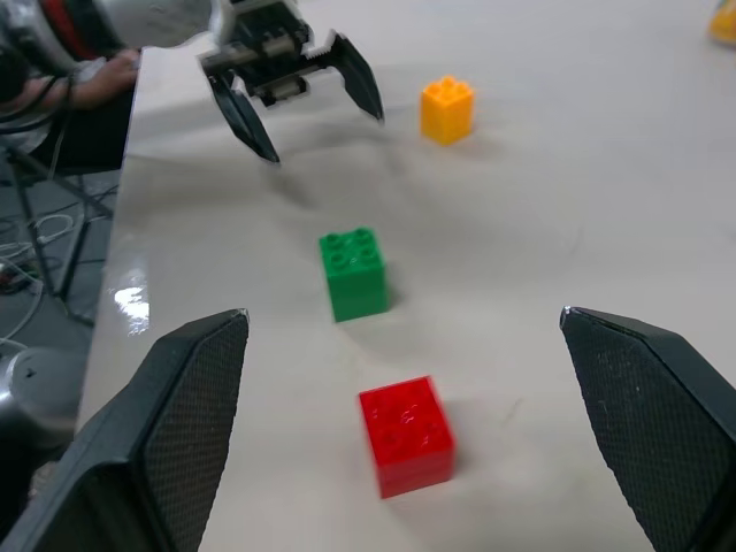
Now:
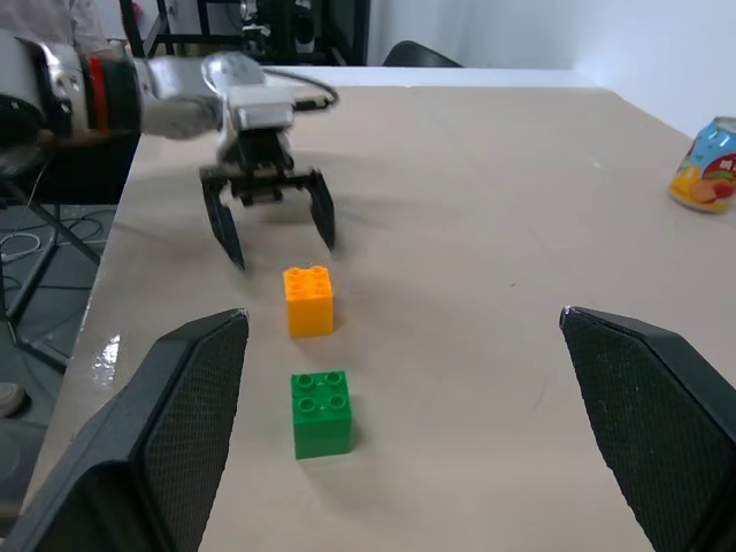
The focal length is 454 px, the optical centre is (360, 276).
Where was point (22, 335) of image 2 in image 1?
[73, 308]
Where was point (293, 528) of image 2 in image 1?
[343, 384]
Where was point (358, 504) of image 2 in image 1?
[404, 357]
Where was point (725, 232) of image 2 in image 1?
out of view
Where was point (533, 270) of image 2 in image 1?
[561, 134]
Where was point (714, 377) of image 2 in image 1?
on the gripper
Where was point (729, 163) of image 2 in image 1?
out of view
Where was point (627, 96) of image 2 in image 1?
out of view
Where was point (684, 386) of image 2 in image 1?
on the gripper
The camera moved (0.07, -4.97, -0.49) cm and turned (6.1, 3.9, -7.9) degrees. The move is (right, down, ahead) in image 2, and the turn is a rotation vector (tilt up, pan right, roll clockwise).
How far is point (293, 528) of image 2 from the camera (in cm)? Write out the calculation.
Same point in image 1: (343, 384)
Lens distortion: small
Without the rotation = (343, 384) rotated by (-6.1, -3.9, 7.9) degrees = (292, 432)
Parallax in y = 432 − 528 = -96 px
Pixels from centre = 432 − 276 = 156 px
Depth = (focal length × move down − pixels from centre × move ahead) ÷ parallax = (454 × (-4.97) − 156 × (-0.49)) ÷ (-96) = (-2256.38 − (-76.44)) ÷ (-96) = -2179.94 ÷ (-96) = 22.7 cm
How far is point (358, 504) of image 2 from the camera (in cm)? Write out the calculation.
Same point in image 1: (404, 357)
Lens distortion: small
Without the rotation = (404, 357) rotated by (-6.1, -3.9, 7.9) degrees = (359, 411)
Parallax in y = 411 − 504 = -93 px
Pixels from centre = 411 − 276 = 135 px
Depth = (focal length × move down − pixels from centre × move ahead) ÷ parallax = (454 × (-4.97) − 135 × (-0.49)) ÷ (-93) = (-2256.38 − (-66.15)) ÷ (-93) = -2190.23 ÷ (-93) = 23.6 cm
